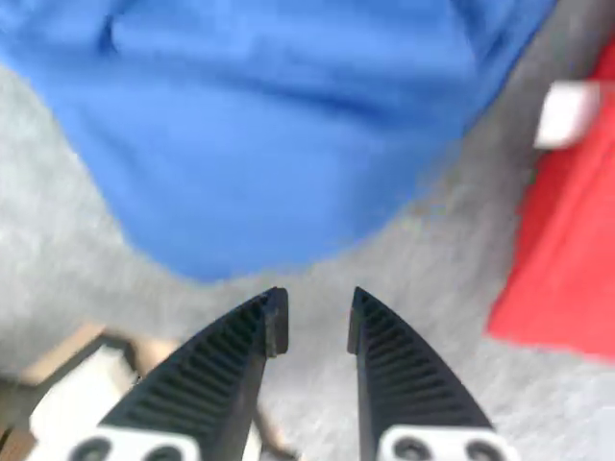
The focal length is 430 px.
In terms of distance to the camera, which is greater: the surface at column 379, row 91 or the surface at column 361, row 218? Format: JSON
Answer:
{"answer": "surface at column 361, row 218"}
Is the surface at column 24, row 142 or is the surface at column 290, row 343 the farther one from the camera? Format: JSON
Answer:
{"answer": "surface at column 290, row 343"}
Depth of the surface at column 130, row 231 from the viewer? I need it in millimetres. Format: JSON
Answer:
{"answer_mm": 171}
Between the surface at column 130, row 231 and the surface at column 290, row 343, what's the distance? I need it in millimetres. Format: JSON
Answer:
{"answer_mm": 82}
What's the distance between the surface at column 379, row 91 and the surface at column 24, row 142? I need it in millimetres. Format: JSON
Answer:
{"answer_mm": 126}
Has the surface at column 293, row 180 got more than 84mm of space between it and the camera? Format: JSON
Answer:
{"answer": true}
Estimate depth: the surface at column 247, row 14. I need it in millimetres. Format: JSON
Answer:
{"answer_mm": 132}
